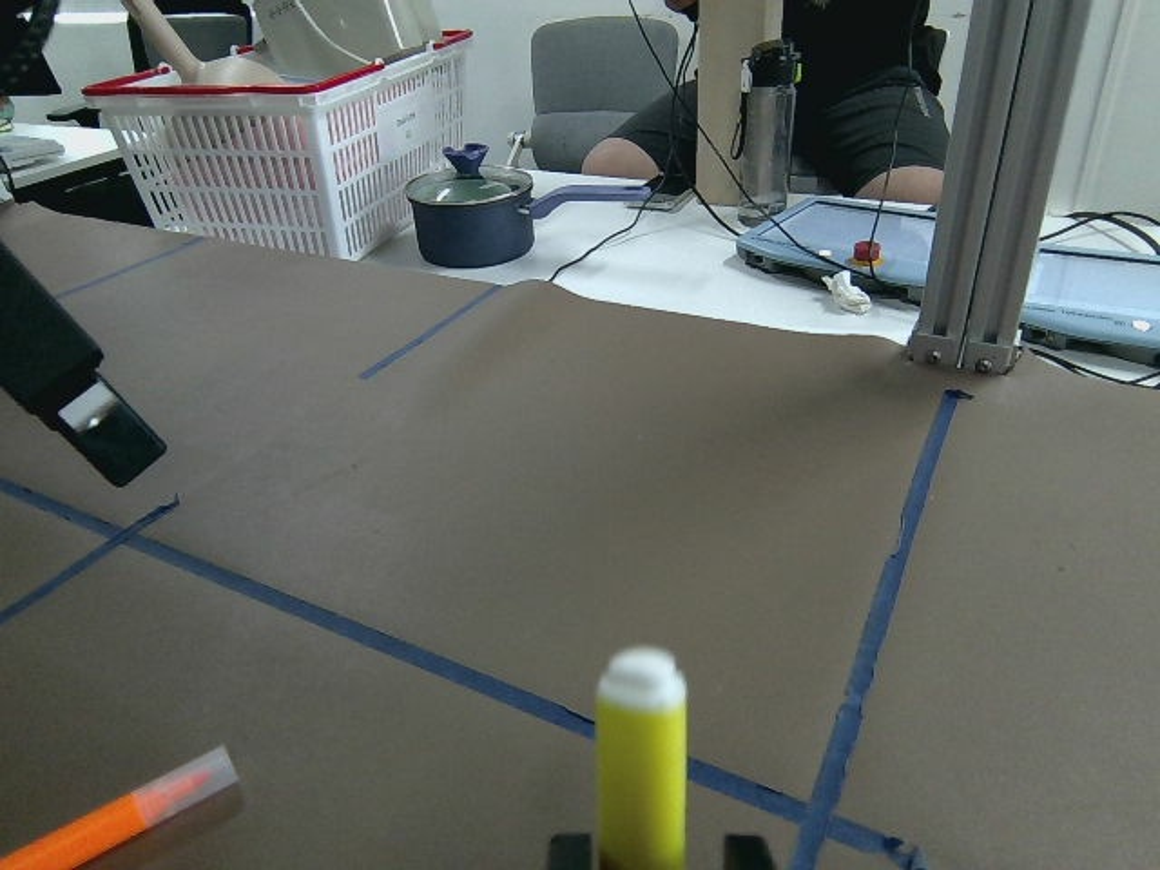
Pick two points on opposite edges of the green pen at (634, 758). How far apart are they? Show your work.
True size ≈ 1.5 cm
Endpoints: (597, 758), (686, 758)
Apparent size = 686 − 597 = 89 px
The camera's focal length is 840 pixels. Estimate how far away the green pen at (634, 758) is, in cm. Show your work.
Distance from the camera = focal length × true size / apparent size = 840 × 1.5 / 89 = 14.2 cm
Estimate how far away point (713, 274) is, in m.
1.04
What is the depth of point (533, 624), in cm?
41.2
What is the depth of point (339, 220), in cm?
105.3
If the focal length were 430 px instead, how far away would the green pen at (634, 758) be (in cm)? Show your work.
Distance from the camera = focal length × true size / apparent size = 430 × 1.5 / 89 = 7.2 cm
